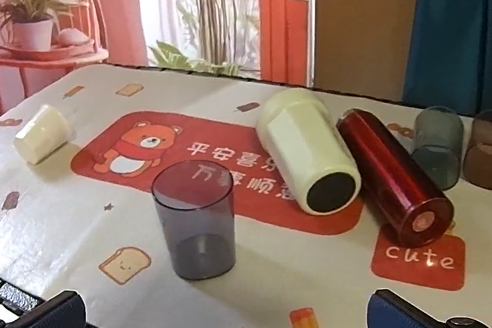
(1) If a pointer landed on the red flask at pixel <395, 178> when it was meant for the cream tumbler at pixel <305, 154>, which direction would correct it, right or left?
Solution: left
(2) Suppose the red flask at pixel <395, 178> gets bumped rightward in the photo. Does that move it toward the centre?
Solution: no
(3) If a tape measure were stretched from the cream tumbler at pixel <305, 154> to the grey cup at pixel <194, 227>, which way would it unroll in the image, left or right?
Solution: left
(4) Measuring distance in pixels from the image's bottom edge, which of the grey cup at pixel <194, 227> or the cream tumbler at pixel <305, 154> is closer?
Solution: the grey cup
